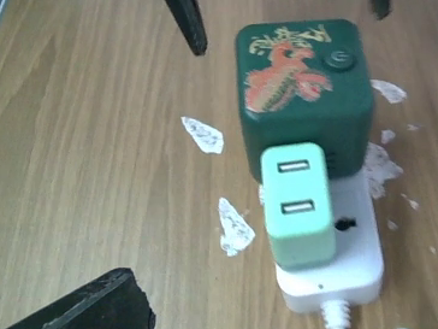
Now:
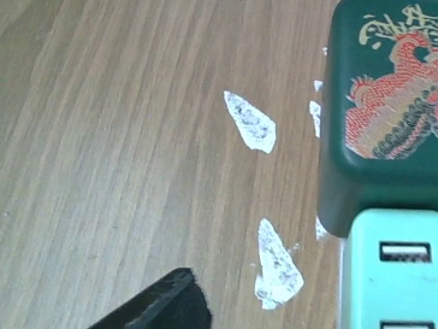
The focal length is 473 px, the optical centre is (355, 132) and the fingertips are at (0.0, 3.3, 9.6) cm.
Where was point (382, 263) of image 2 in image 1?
[280, 174]
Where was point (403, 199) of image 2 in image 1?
[289, 137]
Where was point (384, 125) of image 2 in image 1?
[267, 94]
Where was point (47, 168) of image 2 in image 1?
[57, 190]
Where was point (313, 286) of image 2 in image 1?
[261, 235]
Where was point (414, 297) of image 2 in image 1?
[299, 187]
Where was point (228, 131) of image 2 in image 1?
[187, 144]
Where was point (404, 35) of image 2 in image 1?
[277, 44]
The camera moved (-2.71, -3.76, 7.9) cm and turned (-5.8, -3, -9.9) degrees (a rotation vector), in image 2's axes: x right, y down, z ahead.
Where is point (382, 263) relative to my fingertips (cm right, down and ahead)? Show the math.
In image 1: (280, 174)
Lens distortion: small
With the camera's turn undone = (280, 174) rotated by (5.8, 3, 9.9) degrees = (303, 115)
Disparity in y = 115 - 263 = -148 px
Pixels from centre = 115 - 132 = -17 px
Depth = (focal length × move down - pixels from centre × move ahead) / disparity = (473 × (-3.76) - (-17) × 7.9) / (-148) = (-1778.48 - (-134.3)) / (-148) = -1644.18 / (-148) = 11.1 cm
Right of the camera = (x - centre x) × depth / focal length = (382 - 355) × 11.1 / 473 = 0.6 cm
Down from the camera = (y - centre y) × depth / focal length = (263 - 132) × 11.1 / 473 = 3.1 cm
Offset = (right, down, depth) - fingertips = (0.6, 3.1, 11.1) - (0.0, 3.3, 9.6) = (0.6, -0.2, 1.5) cm
Would the fingertips close on that exact spot? maybe
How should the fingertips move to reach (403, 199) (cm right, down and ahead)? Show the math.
In image 1: (289, 137)
Lens distortion: small
With the camera's turn undone = (289, 137) rotated by (5.8, 3, 9.9) degrees = (318, 80)
Disparity in y = 80 - 199 = -119 px
Pixels from centre = 80 - 132 = -52 px
Depth = (focal length × move down - pixels from centre × move ahead) / disparity = (473 × (-3.76) - (-52) × 7.9) / (-119) = (-1778.48 - (-410.8)) / (-119) = -1367.68 / (-119) = 11.5 cm
Right of the camera = (x - centre x) × depth / focal length = (403 - 355) × 11.5 / 473 = 1.2 cm
Down from the camera = (y - centre y) × depth / focal length = (199 - 132) × 11.5 / 473 = 1.6 cm
Offset = (right, down, depth) - fingertips = (1.2, 1.6, 11.5) - (0.0, 3.3, 9.6) = (1.2, -1.7, 1.9) cm
Would the fingertips close on that exact spot? no
